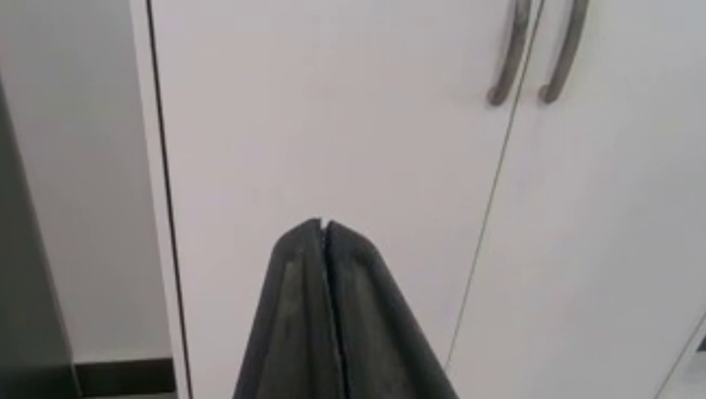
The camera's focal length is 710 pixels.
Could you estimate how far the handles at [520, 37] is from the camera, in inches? 17.8 in
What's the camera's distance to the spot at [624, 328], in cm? 64.8 cm
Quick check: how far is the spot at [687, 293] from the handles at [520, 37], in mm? 316 mm
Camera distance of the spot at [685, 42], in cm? 48.5 cm
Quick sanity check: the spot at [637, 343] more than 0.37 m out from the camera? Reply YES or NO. YES
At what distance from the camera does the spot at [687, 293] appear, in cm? 63.7 cm
